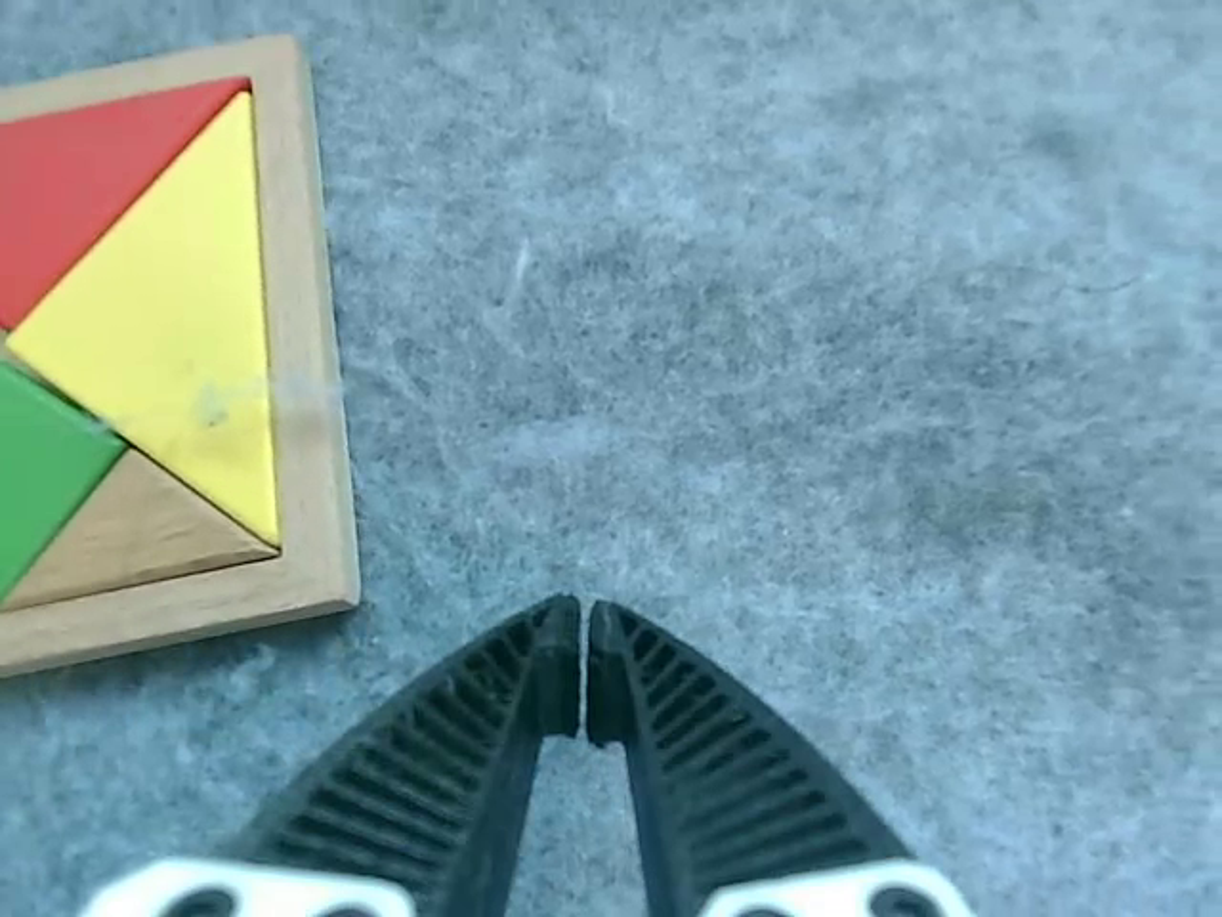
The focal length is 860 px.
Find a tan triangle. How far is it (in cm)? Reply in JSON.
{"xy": [142, 530], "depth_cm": 14.7}
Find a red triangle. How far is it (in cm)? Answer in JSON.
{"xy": [79, 167], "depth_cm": 16.9}
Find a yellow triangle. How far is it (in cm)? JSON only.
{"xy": [149, 335], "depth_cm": 15.8}
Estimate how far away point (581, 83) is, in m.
0.178
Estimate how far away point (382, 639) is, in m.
0.148
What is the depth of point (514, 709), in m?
0.102
